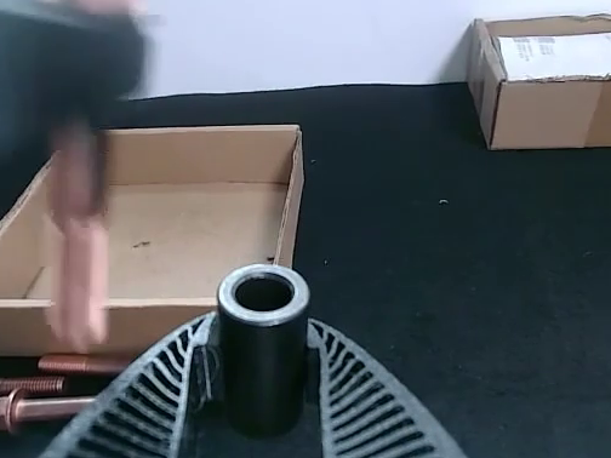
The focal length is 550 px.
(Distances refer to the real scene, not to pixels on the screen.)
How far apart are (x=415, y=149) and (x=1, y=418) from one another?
30.4 cm

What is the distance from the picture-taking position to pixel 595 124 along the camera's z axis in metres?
0.371

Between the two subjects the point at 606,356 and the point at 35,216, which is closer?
the point at 606,356

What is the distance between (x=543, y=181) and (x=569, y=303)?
0.346 feet

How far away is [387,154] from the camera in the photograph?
0.399m

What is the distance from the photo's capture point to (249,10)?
0.443 m

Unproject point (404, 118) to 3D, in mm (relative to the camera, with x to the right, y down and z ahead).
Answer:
(77, -87, 436)

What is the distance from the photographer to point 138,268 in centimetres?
33.0

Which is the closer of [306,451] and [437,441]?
[437,441]

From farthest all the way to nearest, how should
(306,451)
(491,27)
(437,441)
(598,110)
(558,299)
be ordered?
1. (491,27)
2. (598,110)
3. (558,299)
4. (306,451)
5. (437,441)

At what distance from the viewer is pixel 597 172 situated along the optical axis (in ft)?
1.187

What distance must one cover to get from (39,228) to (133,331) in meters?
0.122

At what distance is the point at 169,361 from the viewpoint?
0.111 metres

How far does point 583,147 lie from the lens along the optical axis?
0.382 metres

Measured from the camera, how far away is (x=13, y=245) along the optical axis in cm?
30.6

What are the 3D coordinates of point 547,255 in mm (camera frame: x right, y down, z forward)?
(132, 14, 309)

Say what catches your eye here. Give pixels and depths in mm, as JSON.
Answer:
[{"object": "black sleeve", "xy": [262, 347], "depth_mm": 111}]

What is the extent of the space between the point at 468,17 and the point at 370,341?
0.295 metres
